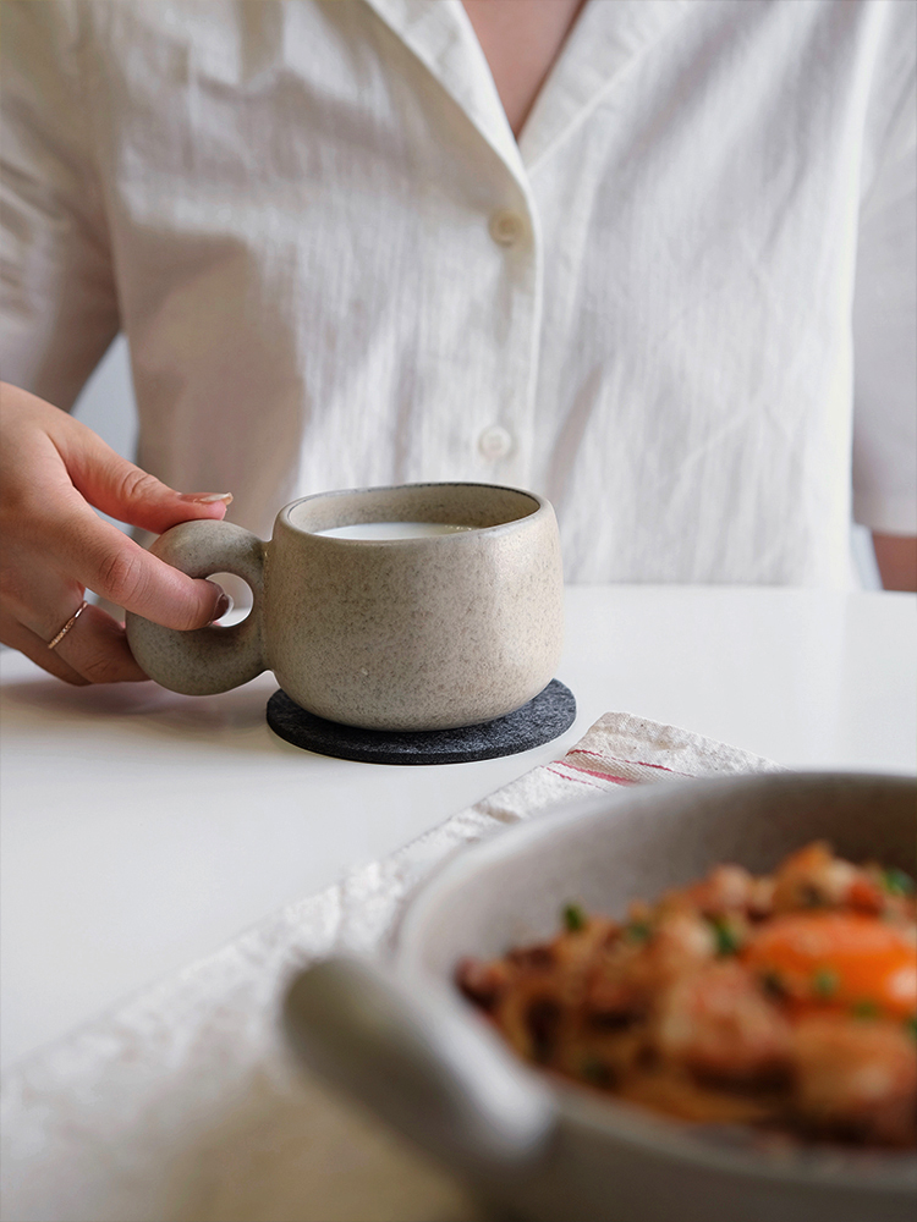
**Question:** I need the actual distance from the ceramic mug at (x=377, y=607) to the bowl handle at (x=418, y=1067), not the on-screen one. Measure in inches. Roughly is fine. Digits only.
**Answer:** 9

**Question:** I need the actual distance from the felt coaster at (x=427, y=741) to the mug handle at (x=209, y=643), not the on-screen one. Measure in inches. Roughly is fine. Digits only.
**Answer:** 3

**Question:** I need the actual distance from pixel (x=426, y=143) to pixel (x=355, y=606), not the on-screen one. Measure in inches. Roughly is fine. Digits only.
**Answer:** 12

**Question:** I need the actual distance from pixel (x=264, y=422) to pixel (x=230, y=1016), not the on-screen one. Measure in inches. Roughly is fine. Digits only.
**Answer:** 17

**Question:** I want the one farther from the camera, the bowl handle at (x=418, y=1067) or the felt coaster at (x=427, y=741).
**Answer:** felt coaster

